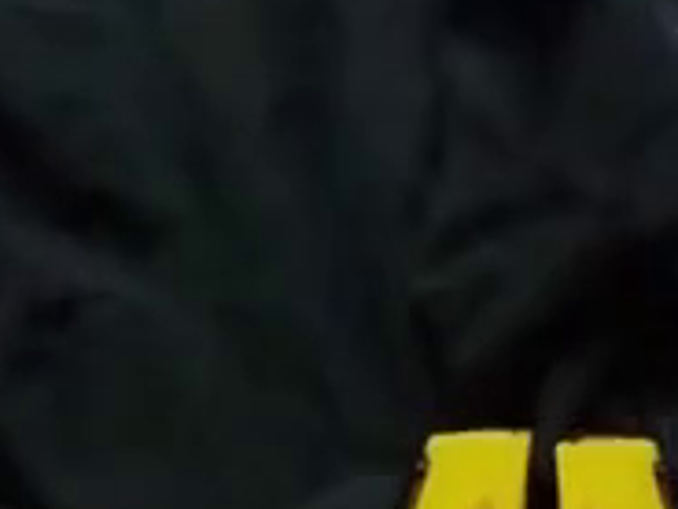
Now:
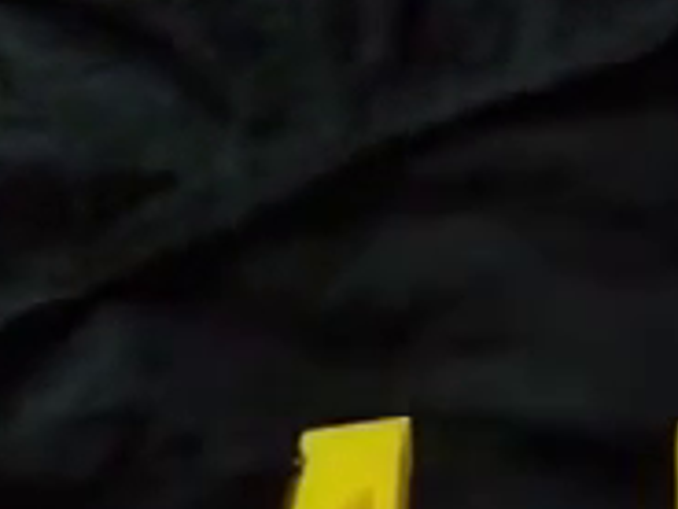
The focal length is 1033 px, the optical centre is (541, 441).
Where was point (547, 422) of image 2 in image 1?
[93, 27]
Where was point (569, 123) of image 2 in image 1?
out of view
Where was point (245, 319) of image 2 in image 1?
out of view
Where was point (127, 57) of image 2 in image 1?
out of view
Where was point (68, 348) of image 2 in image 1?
out of view
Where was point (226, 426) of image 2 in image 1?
out of view
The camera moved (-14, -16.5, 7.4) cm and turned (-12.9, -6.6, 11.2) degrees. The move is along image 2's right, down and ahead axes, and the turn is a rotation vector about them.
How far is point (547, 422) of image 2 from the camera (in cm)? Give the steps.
Same point in image 1: (93, 27)
Lens distortion: too large to triangulate
Depth ≈ 20.5 cm
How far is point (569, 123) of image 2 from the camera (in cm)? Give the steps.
Same point in image 1: out of view, so can't triangulate
Depth ≈ 20.7 cm
